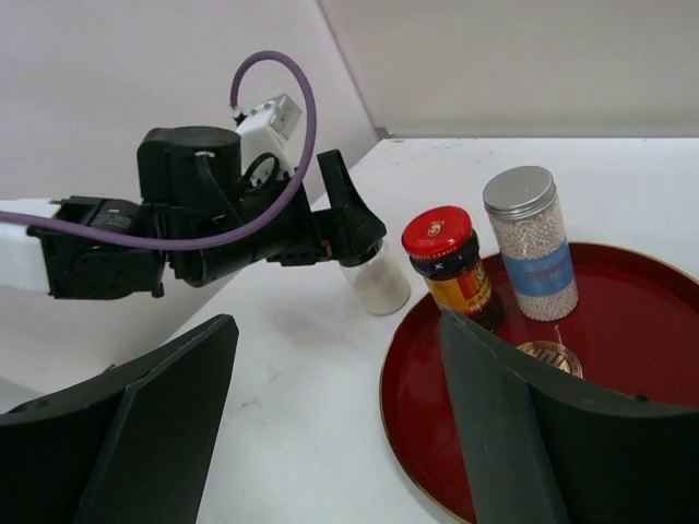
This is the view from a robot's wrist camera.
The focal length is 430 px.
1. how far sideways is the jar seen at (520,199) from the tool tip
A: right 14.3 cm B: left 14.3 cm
A: right 14.3 cm
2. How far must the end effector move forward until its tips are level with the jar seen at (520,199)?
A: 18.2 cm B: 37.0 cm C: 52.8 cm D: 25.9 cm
A: 18.2 cm
